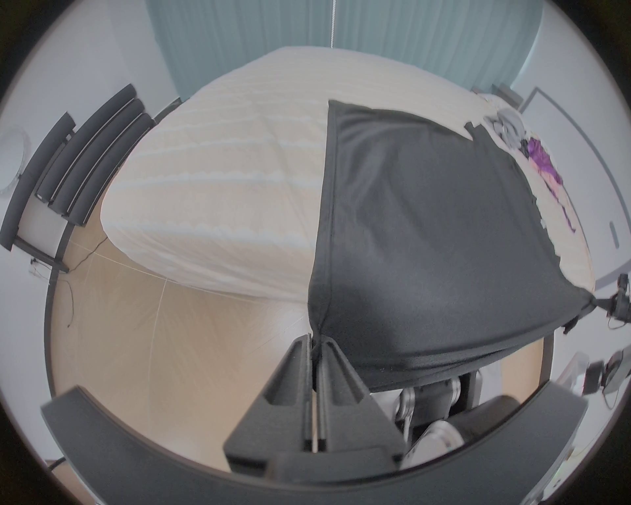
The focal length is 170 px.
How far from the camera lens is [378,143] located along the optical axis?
9.01 inches

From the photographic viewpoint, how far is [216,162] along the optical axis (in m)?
0.209

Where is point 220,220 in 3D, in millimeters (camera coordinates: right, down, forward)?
(-113, -38, 187)

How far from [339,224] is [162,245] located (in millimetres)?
271

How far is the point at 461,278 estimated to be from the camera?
17.1cm

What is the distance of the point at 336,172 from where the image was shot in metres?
0.204

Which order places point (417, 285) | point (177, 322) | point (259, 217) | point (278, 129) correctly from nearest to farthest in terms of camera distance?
point (417, 285) < point (259, 217) < point (278, 129) < point (177, 322)

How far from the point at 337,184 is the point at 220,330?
0.591m

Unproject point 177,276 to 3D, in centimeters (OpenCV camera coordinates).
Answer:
(-32.4, 5.7, 33.3)

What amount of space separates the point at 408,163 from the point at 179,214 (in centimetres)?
33.4

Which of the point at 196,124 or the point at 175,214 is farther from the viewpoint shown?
the point at 196,124

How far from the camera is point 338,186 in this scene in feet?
0.646

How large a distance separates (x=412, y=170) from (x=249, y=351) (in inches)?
25.29

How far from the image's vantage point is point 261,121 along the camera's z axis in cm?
24.8

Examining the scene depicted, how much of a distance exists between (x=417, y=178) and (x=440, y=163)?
84 millimetres

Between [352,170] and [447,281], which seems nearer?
[447,281]

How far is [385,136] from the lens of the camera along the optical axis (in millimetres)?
237

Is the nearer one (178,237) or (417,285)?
(417,285)

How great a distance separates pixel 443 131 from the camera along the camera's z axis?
0.881 ft

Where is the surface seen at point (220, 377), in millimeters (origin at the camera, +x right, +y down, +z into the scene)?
(-324, 428, 456)

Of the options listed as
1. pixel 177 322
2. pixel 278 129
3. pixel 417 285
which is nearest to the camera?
pixel 417 285

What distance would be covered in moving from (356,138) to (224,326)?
2.101 feet

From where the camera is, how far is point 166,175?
202 millimetres
